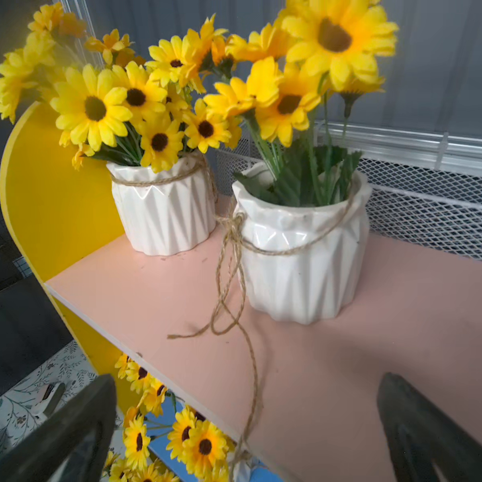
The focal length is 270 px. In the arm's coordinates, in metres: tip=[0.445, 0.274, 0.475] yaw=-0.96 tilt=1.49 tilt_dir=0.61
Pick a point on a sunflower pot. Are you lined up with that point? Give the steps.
Sunflower pot: pixel (301, 285)
Where the gripper would land, going straight down: (258, 467)
Gap right in the image ≈ 0.029 m
Gap up in the image ≈ 0.070 m
Image right, in the arm's axes = (cos(yaw), sin(yaw)) = (cos(-0.96), sin(-0.96)) = (0.574, -0.819)
Image up, in the arm's axes = (-sin(yaw), cos(yaw)) = (0.819, 0.574)
Move = gap right * image right + gap up * image up = 0.029 * (0.574, -0.819) + 0.070 * (0.819, 0.574) = (0.074, 0.016) m
New position = tip + move = (0.445, 0.274) + (0.074, 0.016) = (0.519, 0.290) m
Distance to move = sqrt(0.074^2 + 0.016^2) = 0.076 m
Lined up (within 0.02 m)? 0.076 >= 0.02, so no
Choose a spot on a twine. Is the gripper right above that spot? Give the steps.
Twine: pixel (232, 221)
Where the gripper would land, going straight down: (258, 467)
Gap right in the image ≈ -0.012 m
Gap up in the image ≈ 0.087 m
Image right, in the arm's axes = (cos(yaw), sin(yaw)) = (cos(-0.96), sin(-0.96)) = (0.574, -0.819)
Image up, in the arm's axes = (-sin(yaw), cos(yaw)) = (0.819, 0.574)
Move = gap right * image right + gap up * image up = -0.012 * (0.574, -0.819) + 0.087 * (0.819, 0.574) = (0.064, 0.060) m
New position = tip + move = (0.445, 0.274) + (0.064, 0.060) = (0.509, 0.334) m
Distance to move = sqrt(0.064^2 + 0.060^2) = 0.088 m
Lined up (within 0.02 m)? 0.088 >= 0.02, so no
